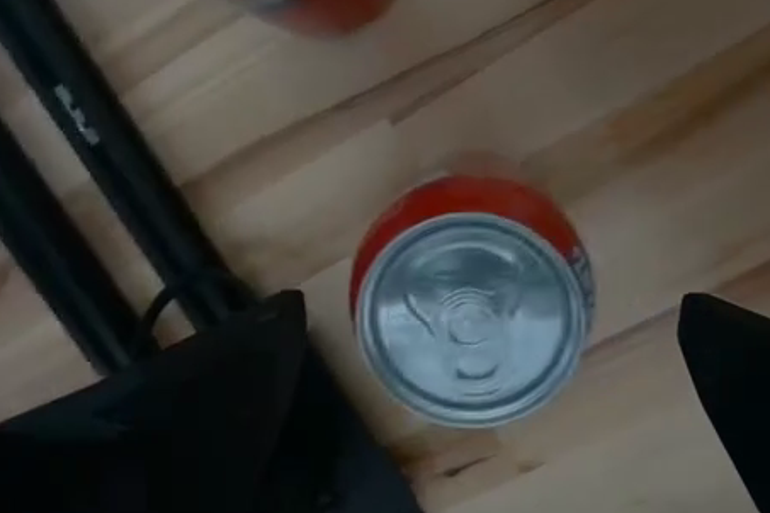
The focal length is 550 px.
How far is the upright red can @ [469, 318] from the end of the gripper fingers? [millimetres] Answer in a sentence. The upright red can @ [469, 318] sits 28mm from the gripper's fingertips.
